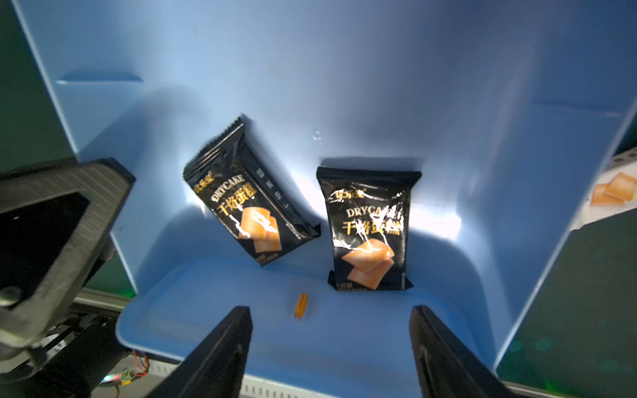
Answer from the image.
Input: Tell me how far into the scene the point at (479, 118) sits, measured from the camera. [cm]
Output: Somewhere near 13.6 centimetres.
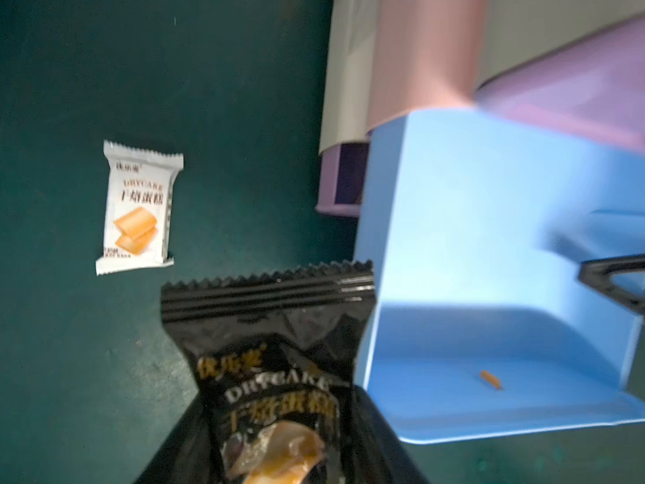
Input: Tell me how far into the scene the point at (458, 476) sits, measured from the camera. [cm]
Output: Somewhere near 34.4 centimetres.
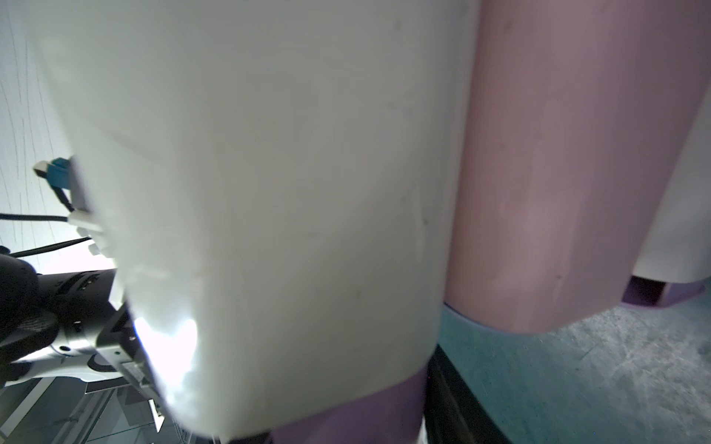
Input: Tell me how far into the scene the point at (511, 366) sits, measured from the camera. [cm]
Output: Somewhere near 23.3 centimetres.
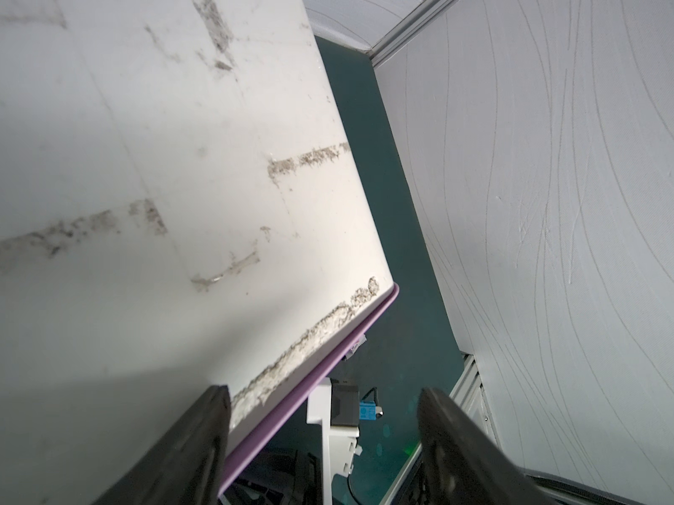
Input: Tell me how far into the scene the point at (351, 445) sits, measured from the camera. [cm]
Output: Somewhere near 23.6 centimetres.
